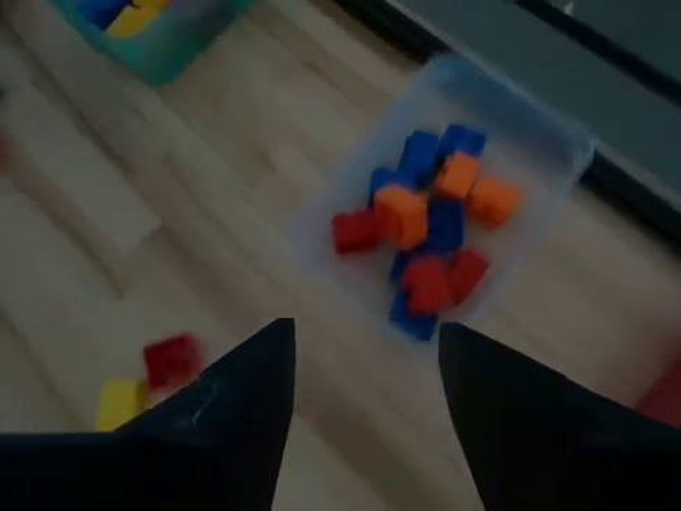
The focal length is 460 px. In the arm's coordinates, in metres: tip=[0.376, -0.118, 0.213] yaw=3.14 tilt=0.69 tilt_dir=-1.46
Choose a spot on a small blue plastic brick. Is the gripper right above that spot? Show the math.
Small blue plastic brick: pixel (461, 139)
Spot straight below the gripper: (375, 386)
Error right in the picture: about 0.071 m
Error up in the picture: about 0.180 m
Picture right, in the arm's axes = (cos(yaw), sin(yaw)) = (cos(3.14), sin(3.14)) = (-1.000, 0.002)
Picture up, in the arm's axes = (-sin(yaw), cos(yaw)) = (-0.002, -1.000)
Move = error right * picture right + error up * picture up = 0.071 * (-1.000, 0.002) + 0.180 * (-0.002, -1.000) = (-0.071, -0.180) m
Goal = tip + move = (0.376, -0.118) + (-0.071, -0.180) = (0.305, -0.298) m
Distance to move = sqrt((-0.071)^2 + (-0.180)^2) = 0.193 m
Lined up (within 0.02 m)? 0.193 >= 0.02, so no
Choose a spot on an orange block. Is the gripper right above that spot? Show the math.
Orange block: pixel (399, 203)
Spot straight below the gripper: (375, 386)
Error right in the picture: about 0.019 m
Error up in the picture: about 0.117 m
Picture right, in the arm's axes = (cos(yaw), sin(yaw)) = (cos(3.14), sin(3.14)) = (-1.000, 0.002)
Picture up, in the arm's axes = (-sin(yaw), cos(yaw)) = (-0.002, -1.000)
Move = error right * picture right + error up * picture up = 0.019 * (-1.000, 0.002) + 0.117 * (-0.002, -1.000) = (-0.019, -0.117) m
Goal = tip + move = (0.376, -0.118) + (-0.019, -0.117) = (0.357, -0.235) m
Distance to move = sqrt((-0.019)^2 + (-0.117)^2) = 0.119 m
Lined up (within 0.02 m)? 0.119 >= 0.02, so no
